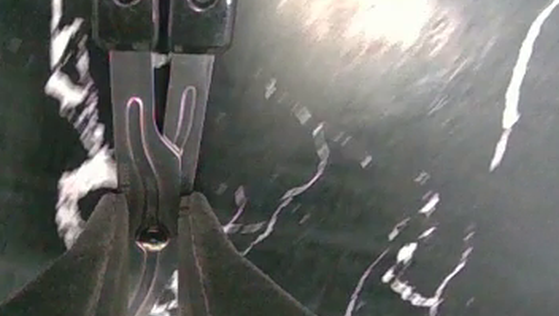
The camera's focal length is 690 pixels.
### closer one? pixel (43, 308) / pixel (27, 232)
Pixel (43, 308).

### how far away is pixel (48, 285) from the camera in this shot
I need it in inches.
Approx. 3.6 inches.

### In this picture, how far from the camera is pixel (361, 7), in inches?
Approx. 5.2 inches.

### How far off is pixel (242, 199) from whoever took this picture, in inches?
Approx. 6.0 inches.

### Depth-wise, pixel (356, 215) or pixel (191, 245): which comes first?
Pixel (191, 245).

### How much is the distance from pixel (361, 7) to pixel (43, 308), in inches?
Approx. 3.2 inches.

### distance from pixel (27, 232) to pixel (191, 245), in inches?
Approx. 2.2 inches.

